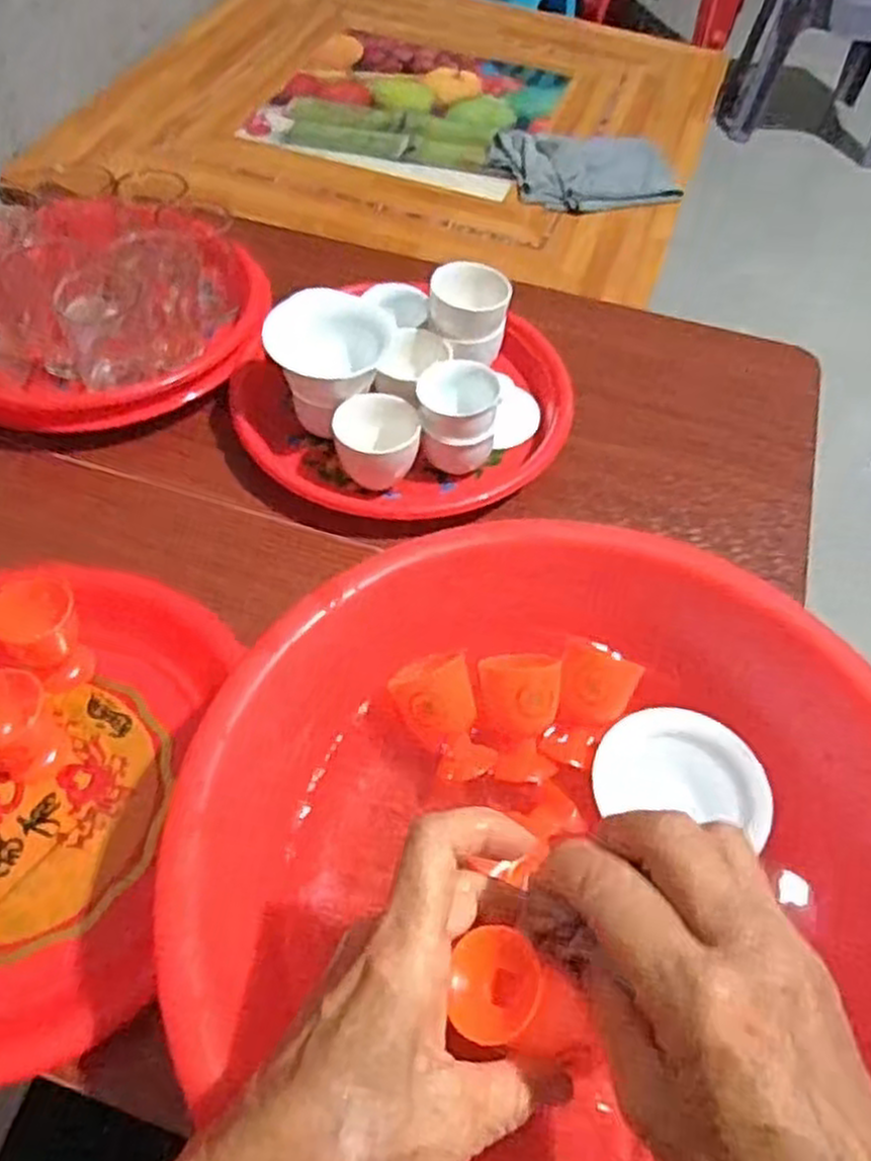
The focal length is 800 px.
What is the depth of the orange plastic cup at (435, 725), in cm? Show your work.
Endpoints: (420, 659), (460, 783)
Real span ≈ 6.4 cm
Apparent span = √((460 − 420)² + (783 − 659)²) = 130 px
Distance from the camera = focal length × real span ÷ apparent span = 800 × 6.4 ÷ 130 = 39.4 cm
